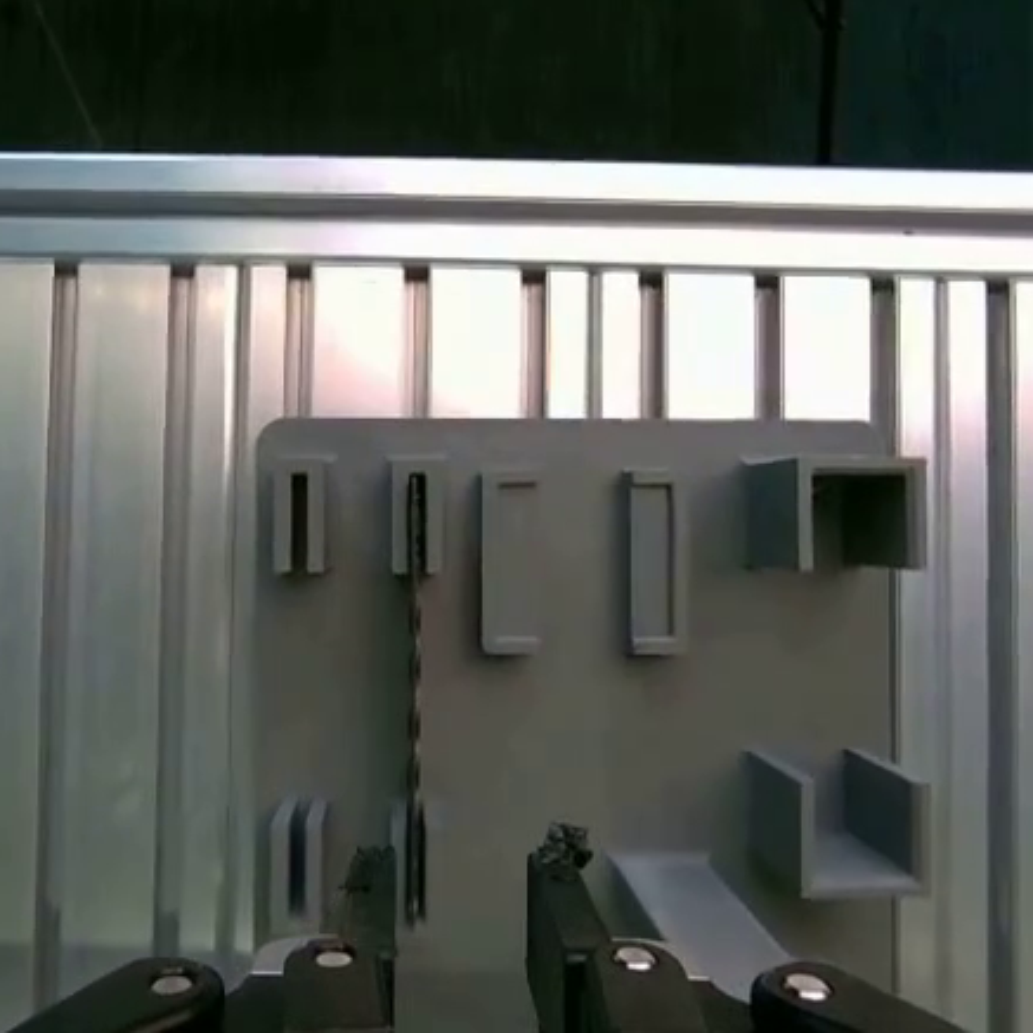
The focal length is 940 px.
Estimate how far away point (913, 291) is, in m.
0.315
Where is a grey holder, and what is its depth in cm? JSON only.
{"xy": [859, 842], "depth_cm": 28.7}
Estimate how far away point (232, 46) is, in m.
1.130
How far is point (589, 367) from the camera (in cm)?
31.4
